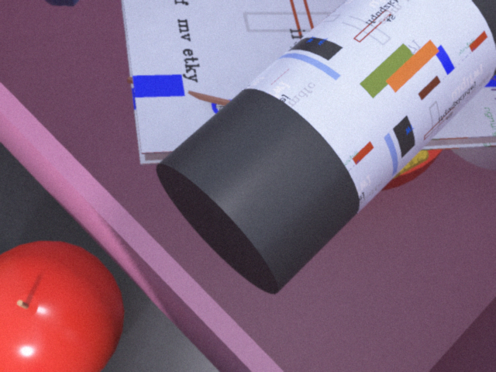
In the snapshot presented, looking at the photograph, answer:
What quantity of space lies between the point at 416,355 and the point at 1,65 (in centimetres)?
30.8

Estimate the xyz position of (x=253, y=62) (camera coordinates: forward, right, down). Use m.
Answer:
(0.313, 0.003, -0.055)

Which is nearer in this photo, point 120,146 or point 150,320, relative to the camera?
point 150,320

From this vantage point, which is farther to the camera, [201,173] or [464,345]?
[464,345]

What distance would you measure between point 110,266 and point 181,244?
4.3cm

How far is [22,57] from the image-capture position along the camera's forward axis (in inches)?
17.75

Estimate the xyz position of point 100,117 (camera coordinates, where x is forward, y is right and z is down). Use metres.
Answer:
(0.438, -0.091, -0.042)

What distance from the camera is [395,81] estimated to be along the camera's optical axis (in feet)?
0.767

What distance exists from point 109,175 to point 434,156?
0.629ft

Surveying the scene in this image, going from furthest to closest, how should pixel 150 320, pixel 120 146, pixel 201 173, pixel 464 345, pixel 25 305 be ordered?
1. pixel 120 146
2. pixel 150 320
3. pixel 464 345
4. pixel 25 305
5. pixel 201 173

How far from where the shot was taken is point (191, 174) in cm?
22.1

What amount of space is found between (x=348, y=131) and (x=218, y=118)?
1.70 inches

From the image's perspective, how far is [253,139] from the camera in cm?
22.4

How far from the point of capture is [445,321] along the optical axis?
1.316 ft

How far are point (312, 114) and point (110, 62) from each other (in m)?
0.255

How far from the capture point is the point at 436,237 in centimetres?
41.7

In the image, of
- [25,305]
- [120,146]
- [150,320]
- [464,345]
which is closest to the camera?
[25,305]

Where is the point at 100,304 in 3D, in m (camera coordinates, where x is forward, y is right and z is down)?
(0.346, -0.072, 0.058)

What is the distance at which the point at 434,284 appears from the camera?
408mm

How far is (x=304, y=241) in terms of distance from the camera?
227mm

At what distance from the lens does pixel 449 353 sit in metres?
0.385

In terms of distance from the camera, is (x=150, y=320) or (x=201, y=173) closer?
(x=201, y=173)

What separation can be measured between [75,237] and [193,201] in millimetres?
199
